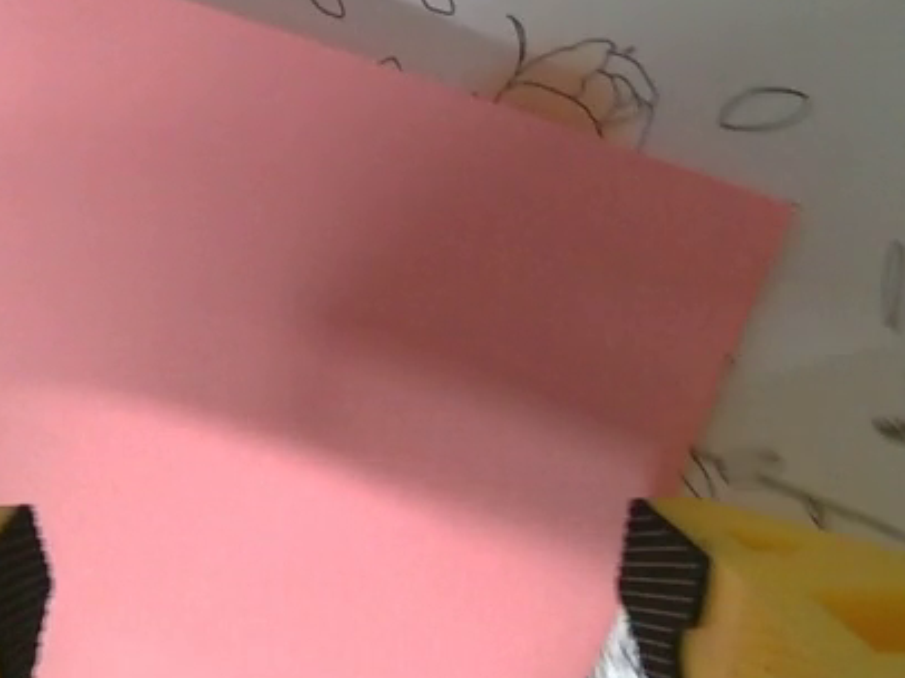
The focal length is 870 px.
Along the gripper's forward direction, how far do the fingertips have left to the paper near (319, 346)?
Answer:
0.8 inches.
